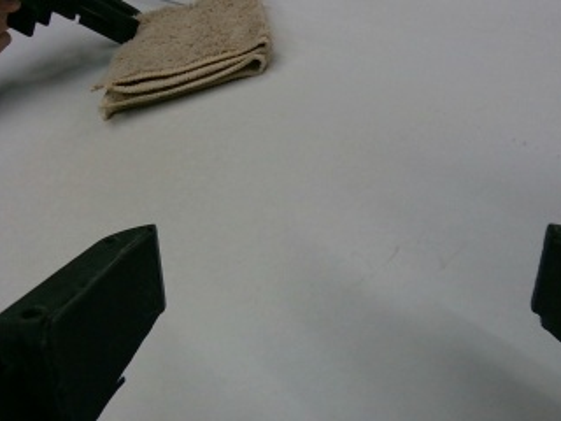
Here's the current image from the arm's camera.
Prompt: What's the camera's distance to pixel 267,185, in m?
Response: 0.195

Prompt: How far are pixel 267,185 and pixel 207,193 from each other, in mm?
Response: 33

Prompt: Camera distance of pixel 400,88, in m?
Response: 0.216

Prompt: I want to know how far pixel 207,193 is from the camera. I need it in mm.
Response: 204

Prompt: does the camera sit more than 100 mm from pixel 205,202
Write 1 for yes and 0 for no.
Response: 1

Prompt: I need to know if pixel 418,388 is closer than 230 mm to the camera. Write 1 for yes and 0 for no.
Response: 1

